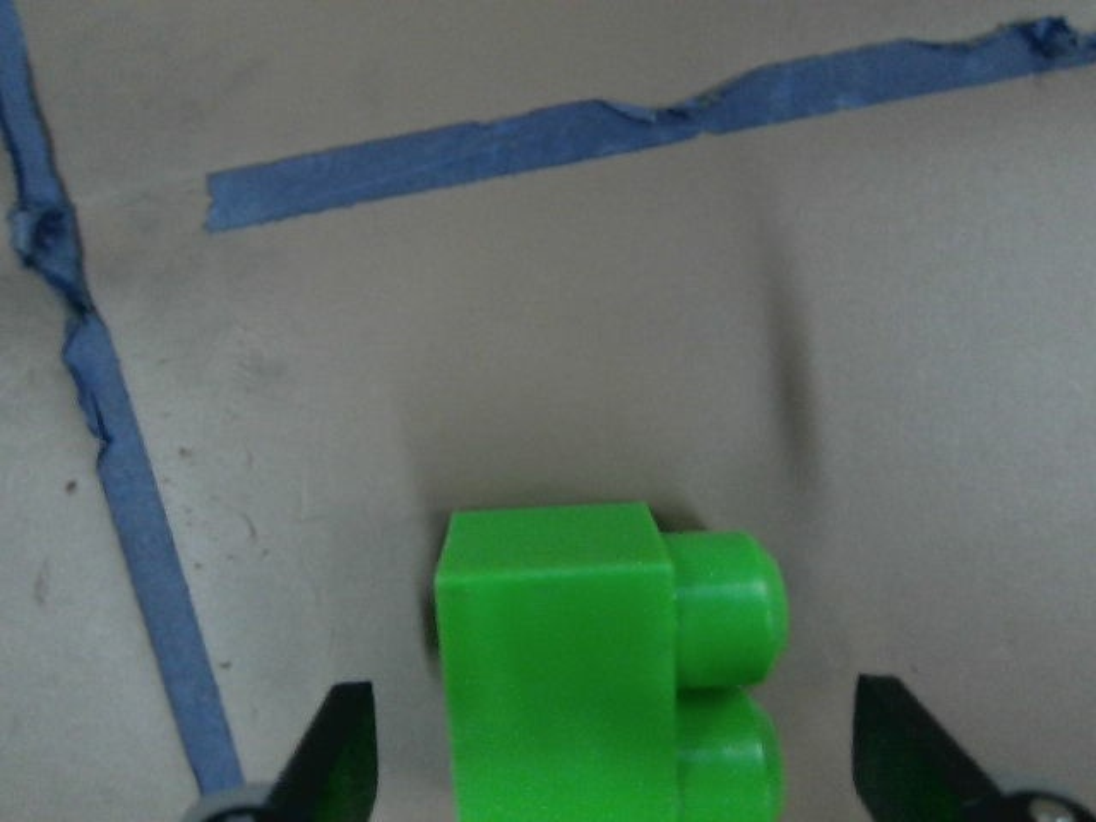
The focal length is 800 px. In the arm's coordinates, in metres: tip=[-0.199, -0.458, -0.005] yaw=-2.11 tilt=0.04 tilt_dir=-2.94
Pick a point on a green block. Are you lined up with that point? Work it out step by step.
Green block: pixel (583, 670)
Going straight down, the gripper lands at: (610, 697)
Gap right in the picture ≈ -0.008 m
Gap up in the picture ≈ 0.021 m
Picture right, in the arm's axes = (cos(yaw), sin(yaw)) = (cos(-2.11), sin(-2.11)) = (-0.513, -0.858)
Picture up, in the arm's axes = (-sin(yaw), cos(yaw)) = (0.858, -0.513)
Move = gap right × picture right + gap up × picture up = -0.008 × (-0.513, -0.858) + 0.021 × (0.858, -0.513) = (0.022, -0.004) m
New position = tip + move = (-0.199, -0.458) + (0.022, -0.004) = (-0.177, -0.462) m
Length of the move = √(0.022² + (-0.004)²) = 0.022 m
Lined up (within 0.02 m)? 0.022 ≥ 0.02, so no
